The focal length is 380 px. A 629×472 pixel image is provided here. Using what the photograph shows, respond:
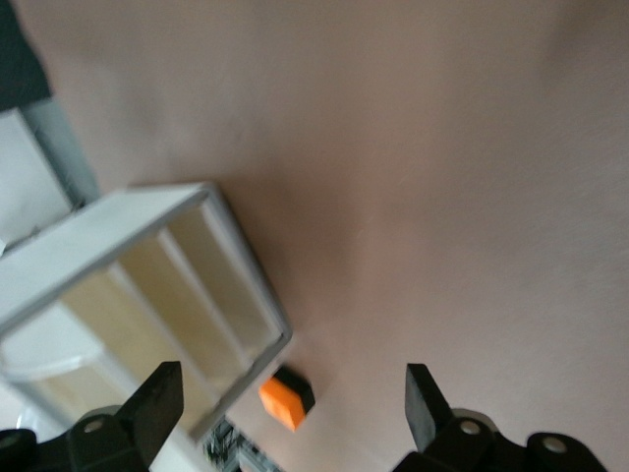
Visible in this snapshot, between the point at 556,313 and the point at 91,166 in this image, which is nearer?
the point at 556,313

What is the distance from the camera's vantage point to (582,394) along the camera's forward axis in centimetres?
31.0

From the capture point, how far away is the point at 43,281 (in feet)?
1.317

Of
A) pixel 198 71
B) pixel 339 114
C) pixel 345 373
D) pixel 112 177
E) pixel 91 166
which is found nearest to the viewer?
pixel 339 114

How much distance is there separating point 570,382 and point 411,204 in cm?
19.6

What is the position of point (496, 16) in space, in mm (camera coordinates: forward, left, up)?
(203, -96, 120)

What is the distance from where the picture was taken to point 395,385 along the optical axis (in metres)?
0.498

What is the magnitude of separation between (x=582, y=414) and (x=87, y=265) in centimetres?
48.7

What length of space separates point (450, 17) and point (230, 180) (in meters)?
0.319

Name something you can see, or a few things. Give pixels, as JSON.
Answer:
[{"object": "cabinet", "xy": [147, 285]}]

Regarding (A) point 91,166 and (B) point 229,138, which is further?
(A) point 91,166

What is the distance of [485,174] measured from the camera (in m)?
0.257

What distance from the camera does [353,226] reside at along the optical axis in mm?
374

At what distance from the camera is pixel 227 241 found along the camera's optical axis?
52.2 centimetres

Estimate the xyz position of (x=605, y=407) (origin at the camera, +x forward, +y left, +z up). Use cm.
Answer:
(30.2, -23.0, -13.4)

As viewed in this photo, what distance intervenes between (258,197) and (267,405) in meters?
0.468

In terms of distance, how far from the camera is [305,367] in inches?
26.12

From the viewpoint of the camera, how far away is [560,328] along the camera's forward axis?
0.945 ft
